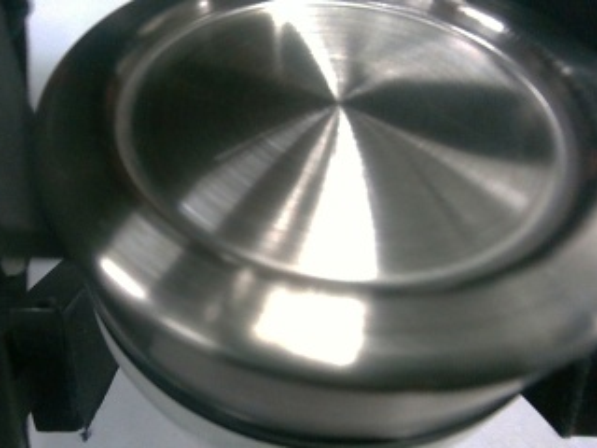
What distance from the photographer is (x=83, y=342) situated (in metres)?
0.074

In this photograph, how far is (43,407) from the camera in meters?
0.072

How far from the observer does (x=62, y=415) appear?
2.89 inches

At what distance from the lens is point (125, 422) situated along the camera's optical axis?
0.491ft

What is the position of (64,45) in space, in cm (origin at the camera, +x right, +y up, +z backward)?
(-18.1, 13.8, -29.6)

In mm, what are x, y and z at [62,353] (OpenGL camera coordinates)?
(-43, -24, -70)

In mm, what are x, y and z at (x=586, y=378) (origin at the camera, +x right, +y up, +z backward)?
(53, -28, -79)

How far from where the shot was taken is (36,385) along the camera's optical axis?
0.071 metres

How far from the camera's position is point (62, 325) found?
6.8 centimetres

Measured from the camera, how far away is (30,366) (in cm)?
6.9

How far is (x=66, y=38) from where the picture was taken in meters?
0.301

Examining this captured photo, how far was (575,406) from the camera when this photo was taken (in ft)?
0.266
